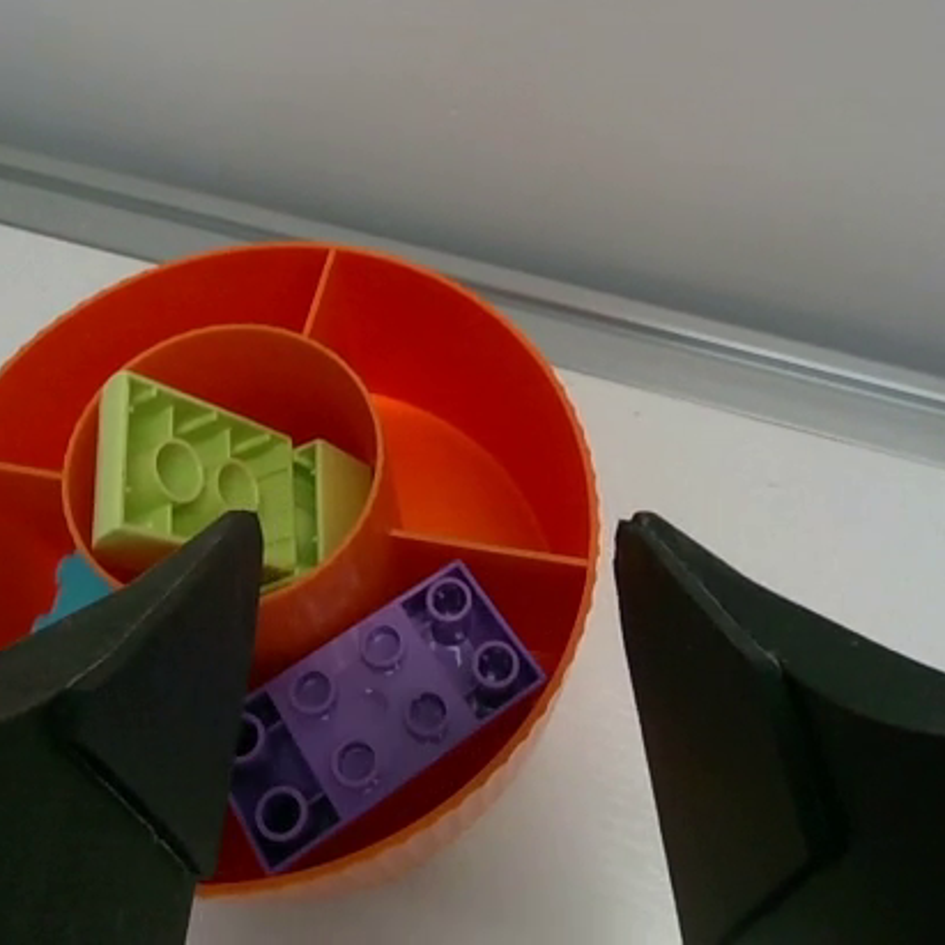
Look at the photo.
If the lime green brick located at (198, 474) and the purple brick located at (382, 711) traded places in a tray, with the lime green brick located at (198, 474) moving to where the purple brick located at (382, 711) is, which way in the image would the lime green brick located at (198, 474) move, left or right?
Right
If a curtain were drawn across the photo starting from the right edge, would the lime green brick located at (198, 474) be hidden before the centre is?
No
